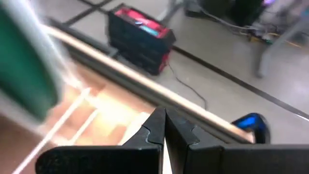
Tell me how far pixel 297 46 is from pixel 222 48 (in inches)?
44.98

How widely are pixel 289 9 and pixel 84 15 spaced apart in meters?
2.624

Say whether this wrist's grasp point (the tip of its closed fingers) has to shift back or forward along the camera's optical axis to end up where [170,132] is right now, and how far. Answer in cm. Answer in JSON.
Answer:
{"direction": "back", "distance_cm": 2.5}

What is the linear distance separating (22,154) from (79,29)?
156.2cm

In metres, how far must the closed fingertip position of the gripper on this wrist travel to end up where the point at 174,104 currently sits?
0.148

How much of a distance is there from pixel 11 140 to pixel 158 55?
102.0 cm

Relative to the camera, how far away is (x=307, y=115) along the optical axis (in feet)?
4.702

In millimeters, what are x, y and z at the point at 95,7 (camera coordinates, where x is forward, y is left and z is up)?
(1743, 647, 872)

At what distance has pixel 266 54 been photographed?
1.699 m

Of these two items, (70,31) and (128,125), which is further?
(70,31)

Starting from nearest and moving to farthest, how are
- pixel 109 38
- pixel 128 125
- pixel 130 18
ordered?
pixel 128 125
pixel 130 18
pixel 109 38

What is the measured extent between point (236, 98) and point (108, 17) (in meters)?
1.268

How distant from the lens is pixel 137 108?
0.842ft

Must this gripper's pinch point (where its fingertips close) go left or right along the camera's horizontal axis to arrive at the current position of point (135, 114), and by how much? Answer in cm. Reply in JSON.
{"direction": "left", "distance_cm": 3.8}

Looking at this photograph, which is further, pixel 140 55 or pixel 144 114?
pixel 140 55

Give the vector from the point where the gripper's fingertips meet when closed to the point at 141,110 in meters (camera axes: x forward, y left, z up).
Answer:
(0.146, 0.030, -0.022)

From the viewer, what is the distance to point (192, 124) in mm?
77

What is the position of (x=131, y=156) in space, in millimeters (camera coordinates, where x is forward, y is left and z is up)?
(35, 5, -16)

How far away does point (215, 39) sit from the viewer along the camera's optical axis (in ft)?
5.963

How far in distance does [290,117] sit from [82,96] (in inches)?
70.64

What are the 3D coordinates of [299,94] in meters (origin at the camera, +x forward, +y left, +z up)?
(1.573, -1.470, -0.087)

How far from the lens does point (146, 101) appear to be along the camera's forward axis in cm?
26.4

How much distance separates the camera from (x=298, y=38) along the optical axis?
6.643 feet

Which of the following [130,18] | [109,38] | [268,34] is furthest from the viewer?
[268,34]

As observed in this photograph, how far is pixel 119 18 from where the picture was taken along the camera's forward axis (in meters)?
1.109

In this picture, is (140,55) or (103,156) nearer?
(103,156)

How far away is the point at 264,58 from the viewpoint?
169.1 cm
